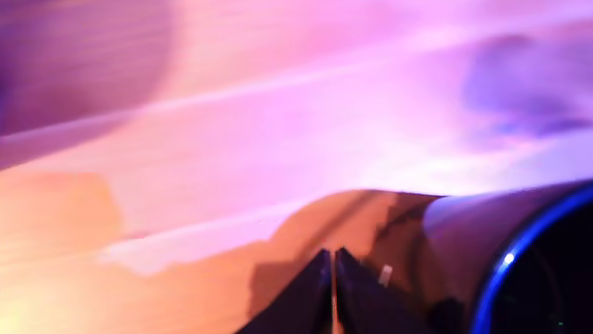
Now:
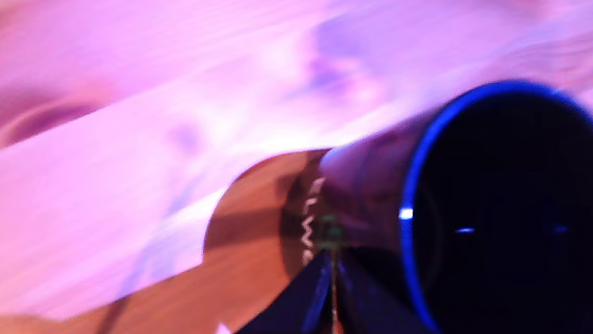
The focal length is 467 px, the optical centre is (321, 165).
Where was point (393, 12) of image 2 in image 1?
out of view
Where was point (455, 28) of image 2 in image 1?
out of view
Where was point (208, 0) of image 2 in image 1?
out of view
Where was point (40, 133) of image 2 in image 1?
[552, 141]
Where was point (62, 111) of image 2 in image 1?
[570, 126]
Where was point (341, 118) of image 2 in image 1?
out of view
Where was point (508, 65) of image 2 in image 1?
out of view
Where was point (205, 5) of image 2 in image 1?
out of view
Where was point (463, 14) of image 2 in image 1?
out of view
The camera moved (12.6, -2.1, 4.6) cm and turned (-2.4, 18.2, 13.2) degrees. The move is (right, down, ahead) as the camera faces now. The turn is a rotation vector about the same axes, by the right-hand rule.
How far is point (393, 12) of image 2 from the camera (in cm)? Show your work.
Match in image 1: out of view, so can't triangulate
Depth ≈ 23.3 cm
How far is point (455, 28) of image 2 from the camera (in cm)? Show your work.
Match in image 1: out of view, so can't triangulate
Depth ≈ 24.7 cm
